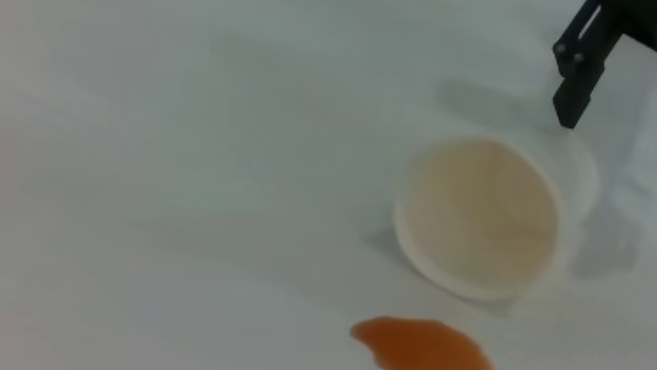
what depth is the white paper cup at
Report lengths in millimeters. No need to be exact. Reply in plain English.
=> Looks like 470 mm.
Is the white paper cup more than 40 mm wide, edge to edge?
=> yes
